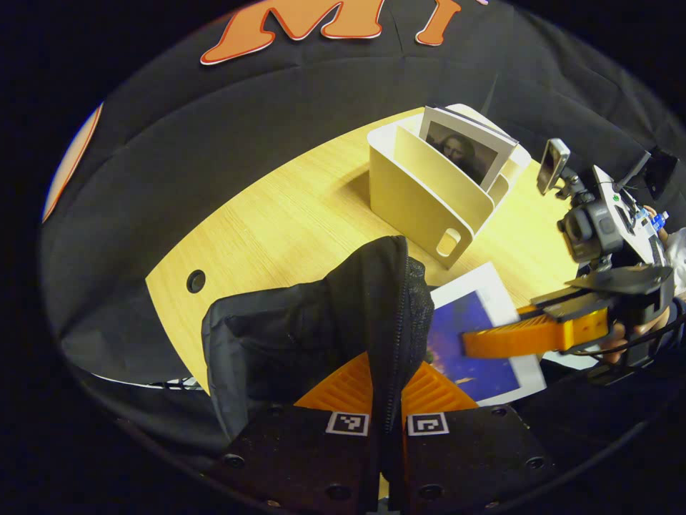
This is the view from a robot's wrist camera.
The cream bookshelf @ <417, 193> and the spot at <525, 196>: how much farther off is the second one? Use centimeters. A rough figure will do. 17
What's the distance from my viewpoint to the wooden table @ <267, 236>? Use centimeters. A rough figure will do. 47
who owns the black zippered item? Can't tell from the photo.
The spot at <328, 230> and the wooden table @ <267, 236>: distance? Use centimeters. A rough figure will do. 13
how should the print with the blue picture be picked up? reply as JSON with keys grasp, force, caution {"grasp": "pinch the white border at an edge", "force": "light", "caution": "avoid bending or creasing it"}
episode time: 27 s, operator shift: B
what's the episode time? 27 s
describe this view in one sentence A gripper with orange fingers holds a black fabric item with a zipper over a light wood table, with a cream file organizer, art prints and a second orange-fingered gripper nearby.
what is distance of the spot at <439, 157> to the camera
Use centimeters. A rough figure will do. 32
